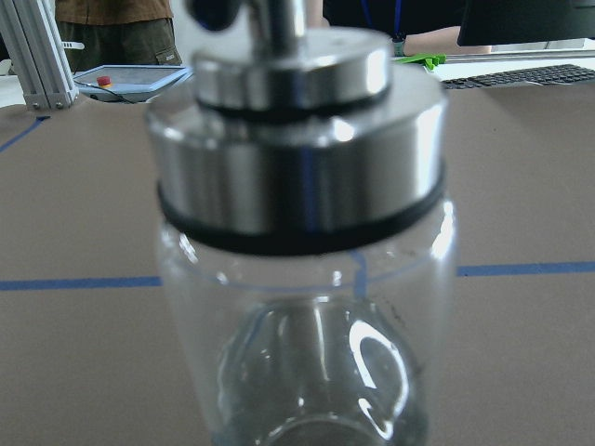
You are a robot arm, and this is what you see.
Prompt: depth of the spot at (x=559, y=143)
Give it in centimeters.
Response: The camera is 45.1 cm from the spot at (x=559, y=143).

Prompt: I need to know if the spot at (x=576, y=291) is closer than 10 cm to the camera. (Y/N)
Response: N

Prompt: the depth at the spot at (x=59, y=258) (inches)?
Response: Somewhere near 12.5 in.

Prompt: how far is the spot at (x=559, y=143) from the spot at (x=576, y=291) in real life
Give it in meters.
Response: My estimate is 0.246 m.

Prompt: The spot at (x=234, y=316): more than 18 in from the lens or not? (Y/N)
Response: N

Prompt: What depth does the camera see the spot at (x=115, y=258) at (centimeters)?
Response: Estimated at 31.5 cm.

